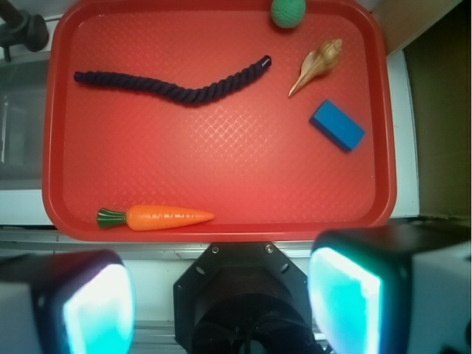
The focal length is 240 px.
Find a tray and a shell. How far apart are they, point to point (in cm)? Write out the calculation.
Tray: pixel (221, 147), depth ≈ 29.0 cm
Shell: pixel (317, 66), depth ≈ 27.6 cm
Difference in the image plane ≈ 14.6 cm
Depth difference = 29.0 - 27.6 = 1.4 cm
Straight-line distance = √(difference in the image plane² + depth difference²) = √(14.6² + 1.4²) = 14.7 cm
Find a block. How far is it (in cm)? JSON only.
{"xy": [337, 125], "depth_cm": 28.0}
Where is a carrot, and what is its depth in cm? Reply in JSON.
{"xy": [156, 217], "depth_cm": 26.8}
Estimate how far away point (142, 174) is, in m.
0.286
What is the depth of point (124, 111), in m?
0.290
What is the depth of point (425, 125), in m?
0.287
